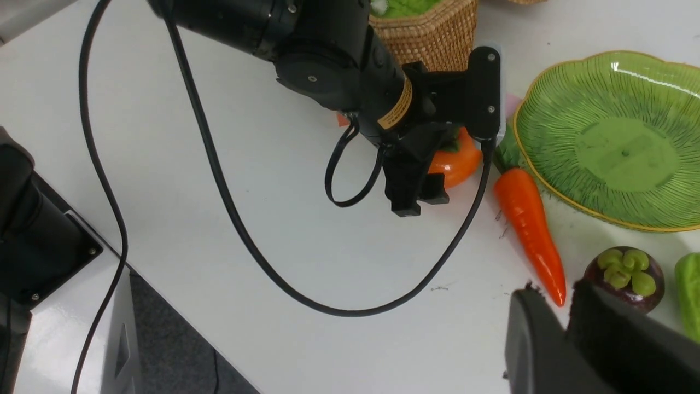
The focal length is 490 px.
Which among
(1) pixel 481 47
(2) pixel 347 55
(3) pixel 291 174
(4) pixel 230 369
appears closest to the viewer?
(2) pixel 347 55

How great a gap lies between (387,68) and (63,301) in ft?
1.446

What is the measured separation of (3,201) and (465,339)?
1.435 feet

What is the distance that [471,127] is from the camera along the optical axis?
1.310ft

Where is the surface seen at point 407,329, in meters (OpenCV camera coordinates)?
(0.045, 0.118, 0.473)

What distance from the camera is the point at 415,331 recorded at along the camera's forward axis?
0.472 metres

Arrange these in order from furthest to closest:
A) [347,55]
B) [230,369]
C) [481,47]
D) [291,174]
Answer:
[291,174] → [230,369] → [481,47] → [347,55]

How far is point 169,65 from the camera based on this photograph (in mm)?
745

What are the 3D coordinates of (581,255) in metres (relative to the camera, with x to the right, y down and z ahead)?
(0.220, 0.049, 0.496)

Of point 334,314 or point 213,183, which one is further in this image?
point 213,183

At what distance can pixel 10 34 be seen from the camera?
0.905 m

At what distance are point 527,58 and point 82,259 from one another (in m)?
0.602

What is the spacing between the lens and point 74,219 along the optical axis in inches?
23.58

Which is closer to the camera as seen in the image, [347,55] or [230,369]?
[347,55]

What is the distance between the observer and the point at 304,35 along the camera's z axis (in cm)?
29.9

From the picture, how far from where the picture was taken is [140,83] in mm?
727

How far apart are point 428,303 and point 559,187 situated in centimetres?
19.4

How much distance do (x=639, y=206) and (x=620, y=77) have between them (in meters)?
0.171

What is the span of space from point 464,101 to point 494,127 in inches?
1.26

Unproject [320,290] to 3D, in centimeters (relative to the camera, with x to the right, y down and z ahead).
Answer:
(-4.1, 8.6, 50.8)

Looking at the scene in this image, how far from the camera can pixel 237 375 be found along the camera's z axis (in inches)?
19.02

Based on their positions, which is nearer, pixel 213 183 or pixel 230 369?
pixel 230 369

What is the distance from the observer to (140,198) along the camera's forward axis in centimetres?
60.6
